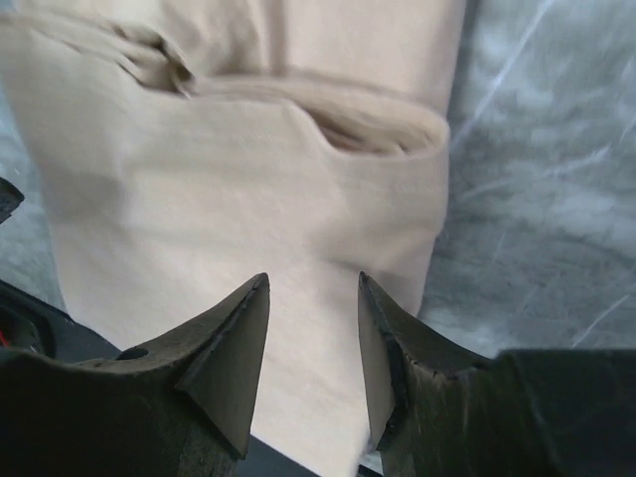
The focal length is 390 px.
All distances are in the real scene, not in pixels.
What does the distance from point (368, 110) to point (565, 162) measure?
0.214 feet

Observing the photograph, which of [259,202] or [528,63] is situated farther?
[259,202]

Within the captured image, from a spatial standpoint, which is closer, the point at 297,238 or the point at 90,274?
the point at 297,238

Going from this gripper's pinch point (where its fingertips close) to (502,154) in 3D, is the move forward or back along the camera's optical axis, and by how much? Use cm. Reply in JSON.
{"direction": "back", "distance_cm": 2.0}

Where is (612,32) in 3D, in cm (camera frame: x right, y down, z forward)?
(7.9, -5.6, 10.6)

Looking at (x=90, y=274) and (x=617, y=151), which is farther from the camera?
(x=90, y=274)

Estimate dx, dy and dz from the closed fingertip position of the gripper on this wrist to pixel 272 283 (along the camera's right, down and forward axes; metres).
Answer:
(-0.020, 0.004, 0.039)

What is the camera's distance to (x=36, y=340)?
340 mm

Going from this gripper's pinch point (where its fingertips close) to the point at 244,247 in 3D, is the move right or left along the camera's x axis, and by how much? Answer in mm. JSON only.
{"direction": "left", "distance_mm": 33}

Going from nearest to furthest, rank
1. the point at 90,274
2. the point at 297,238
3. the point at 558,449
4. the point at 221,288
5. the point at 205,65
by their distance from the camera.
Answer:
the point at 558,449, the point at 205,65, the point at 297,238, the point at 221,288, the point at 90,274

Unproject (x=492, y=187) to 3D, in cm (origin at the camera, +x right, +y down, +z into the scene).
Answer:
(5.8, -1.7, 13.5)

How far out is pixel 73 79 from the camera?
0.636 ft

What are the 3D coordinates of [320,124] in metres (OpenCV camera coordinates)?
(-0.002, -0.041, 0.142)

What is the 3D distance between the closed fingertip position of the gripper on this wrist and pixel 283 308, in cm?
4.6

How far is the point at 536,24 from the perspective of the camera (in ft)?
0.370

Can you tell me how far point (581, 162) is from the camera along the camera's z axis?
0.121 metres

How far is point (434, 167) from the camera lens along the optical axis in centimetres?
12.7

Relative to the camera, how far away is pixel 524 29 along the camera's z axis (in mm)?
114

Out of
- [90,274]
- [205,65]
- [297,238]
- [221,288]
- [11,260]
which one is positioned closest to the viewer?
[205,65]

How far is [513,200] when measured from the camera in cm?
13.3

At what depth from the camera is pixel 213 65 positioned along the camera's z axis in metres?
0.143

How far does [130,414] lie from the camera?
2.02 inches

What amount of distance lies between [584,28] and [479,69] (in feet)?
0.094

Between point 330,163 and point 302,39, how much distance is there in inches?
1.69

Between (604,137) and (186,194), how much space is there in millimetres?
169

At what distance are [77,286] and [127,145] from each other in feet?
0.434

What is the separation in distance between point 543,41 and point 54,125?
0.235 metres
